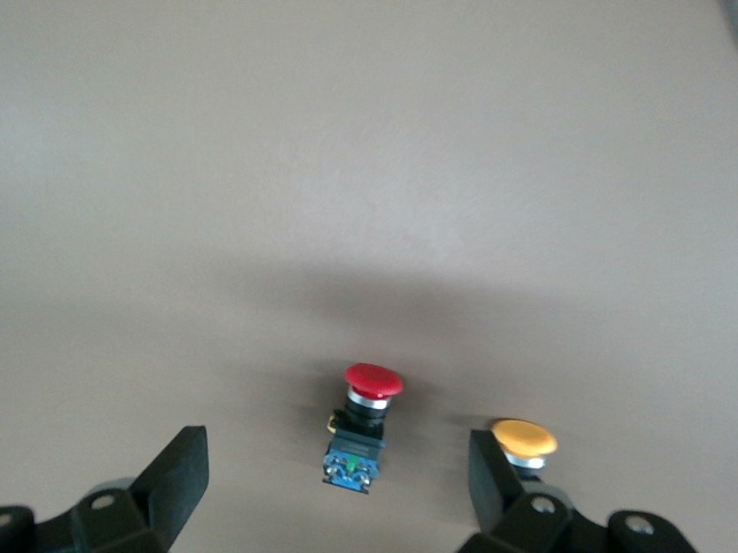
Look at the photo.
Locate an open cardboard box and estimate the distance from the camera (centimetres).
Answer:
Can't see any open cardboard box.
